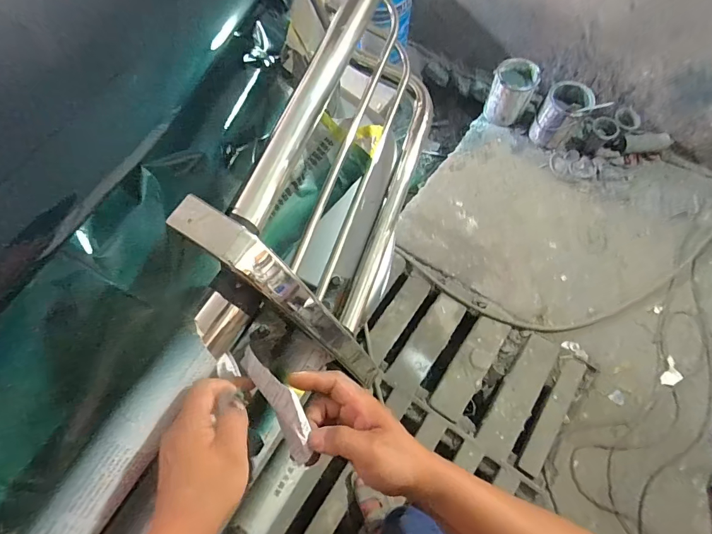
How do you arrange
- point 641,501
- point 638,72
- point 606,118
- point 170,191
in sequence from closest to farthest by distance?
point 170,191 < point 641,501 < point 638,72 < point 606,118

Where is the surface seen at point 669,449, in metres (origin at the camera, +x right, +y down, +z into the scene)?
(1.039, 0.604, 1.283)

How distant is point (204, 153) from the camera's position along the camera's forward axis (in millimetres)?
421

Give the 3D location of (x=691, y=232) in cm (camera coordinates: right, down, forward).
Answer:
(136.8, -14.0, 157.7)

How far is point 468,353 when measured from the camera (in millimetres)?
1367

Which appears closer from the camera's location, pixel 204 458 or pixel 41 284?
pixel 204 458

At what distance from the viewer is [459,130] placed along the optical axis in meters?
1.972

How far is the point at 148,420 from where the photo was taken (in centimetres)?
31.9

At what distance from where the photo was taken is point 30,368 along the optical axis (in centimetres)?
36.0

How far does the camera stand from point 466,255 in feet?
4.882

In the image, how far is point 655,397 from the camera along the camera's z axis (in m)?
1.358

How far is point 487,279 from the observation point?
147.3 centimetres

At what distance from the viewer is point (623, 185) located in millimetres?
1616

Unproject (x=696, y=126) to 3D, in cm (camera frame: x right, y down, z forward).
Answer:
(134.1, -55.3, 152.3)

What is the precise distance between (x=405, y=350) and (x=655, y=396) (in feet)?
2.924

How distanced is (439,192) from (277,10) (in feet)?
3.877

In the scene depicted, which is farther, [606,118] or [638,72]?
[606,118]

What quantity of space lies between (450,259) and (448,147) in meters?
0.863

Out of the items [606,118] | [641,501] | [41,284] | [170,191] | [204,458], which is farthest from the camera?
[606,118]

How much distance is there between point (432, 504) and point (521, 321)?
3.902ft

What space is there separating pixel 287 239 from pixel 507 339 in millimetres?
1087

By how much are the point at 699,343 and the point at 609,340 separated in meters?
0.367

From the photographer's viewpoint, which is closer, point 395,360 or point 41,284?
point 41,284
